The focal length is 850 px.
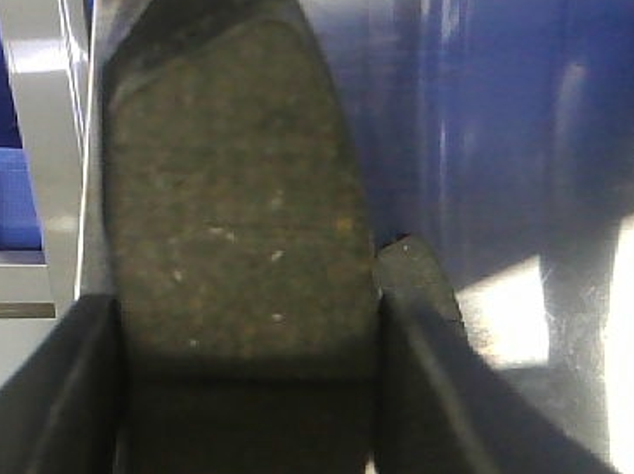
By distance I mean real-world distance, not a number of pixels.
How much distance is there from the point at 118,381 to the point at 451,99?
1.372 feet

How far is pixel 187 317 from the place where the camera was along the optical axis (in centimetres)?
10.5

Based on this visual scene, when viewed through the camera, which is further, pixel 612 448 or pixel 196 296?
pixel 612 448

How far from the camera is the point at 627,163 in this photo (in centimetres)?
47.8

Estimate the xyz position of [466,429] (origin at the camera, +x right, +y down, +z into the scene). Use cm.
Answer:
(1.4, 1.8, 8.6)

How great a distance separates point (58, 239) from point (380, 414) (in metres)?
0.748

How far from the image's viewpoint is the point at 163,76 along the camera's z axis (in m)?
0.104

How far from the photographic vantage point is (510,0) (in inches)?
22.49

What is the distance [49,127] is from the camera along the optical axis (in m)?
0.702

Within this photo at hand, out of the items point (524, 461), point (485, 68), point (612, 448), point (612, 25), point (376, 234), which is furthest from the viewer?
point (612, 25)

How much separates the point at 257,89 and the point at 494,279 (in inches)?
12.83

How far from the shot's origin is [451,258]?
422mm

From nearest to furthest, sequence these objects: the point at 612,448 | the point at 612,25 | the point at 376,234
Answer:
1. the point at 612,448
2. the point at 376,234
3. the point at 612,25

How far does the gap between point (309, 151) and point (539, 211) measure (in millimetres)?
360

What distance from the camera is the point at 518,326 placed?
0.401m

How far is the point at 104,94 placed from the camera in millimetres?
108

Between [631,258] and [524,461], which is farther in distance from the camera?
[631,258]

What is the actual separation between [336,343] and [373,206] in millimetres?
334

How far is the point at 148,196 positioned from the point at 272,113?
19mm

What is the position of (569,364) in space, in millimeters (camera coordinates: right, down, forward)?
(108, 54, 391)

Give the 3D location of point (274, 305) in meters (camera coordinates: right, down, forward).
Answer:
(-0.005, 0.008, 0.105)

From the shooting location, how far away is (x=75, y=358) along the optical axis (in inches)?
3.75

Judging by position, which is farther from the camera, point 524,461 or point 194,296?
point 194,296
